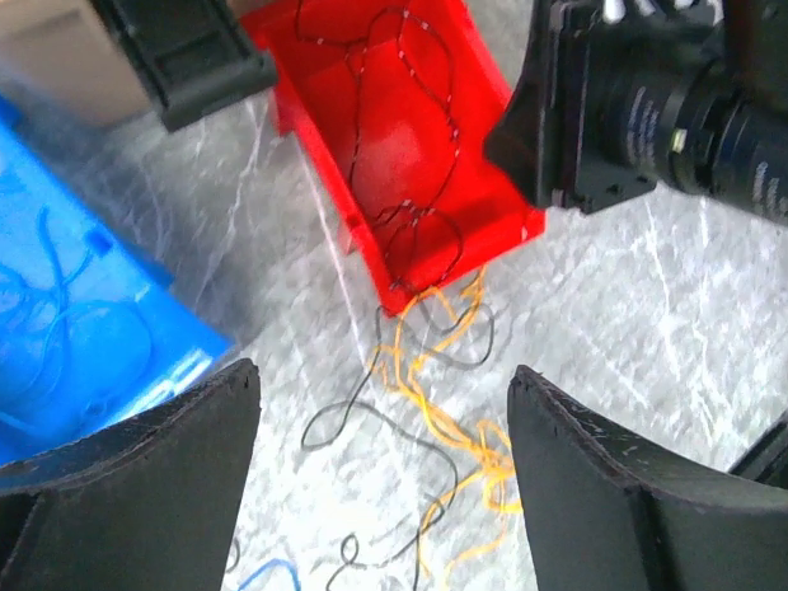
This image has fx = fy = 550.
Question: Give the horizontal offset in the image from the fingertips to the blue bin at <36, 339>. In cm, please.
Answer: left 21.8 centimetres

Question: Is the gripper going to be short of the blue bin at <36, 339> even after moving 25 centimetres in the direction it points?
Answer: no

